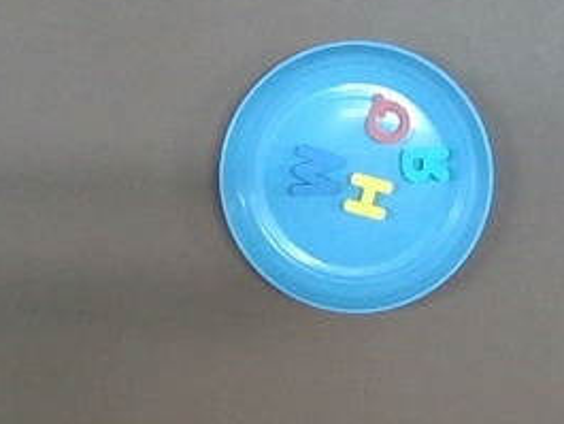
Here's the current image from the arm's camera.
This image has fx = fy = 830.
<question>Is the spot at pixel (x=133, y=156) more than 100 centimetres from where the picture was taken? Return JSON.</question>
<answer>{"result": false}</answer>
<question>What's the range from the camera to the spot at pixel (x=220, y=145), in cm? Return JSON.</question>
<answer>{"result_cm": 62.1}</answer>
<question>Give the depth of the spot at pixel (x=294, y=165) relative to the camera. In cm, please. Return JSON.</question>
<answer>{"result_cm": 61.4}</answer>
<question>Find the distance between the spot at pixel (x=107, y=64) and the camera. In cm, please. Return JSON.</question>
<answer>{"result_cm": 61.9}</answer>
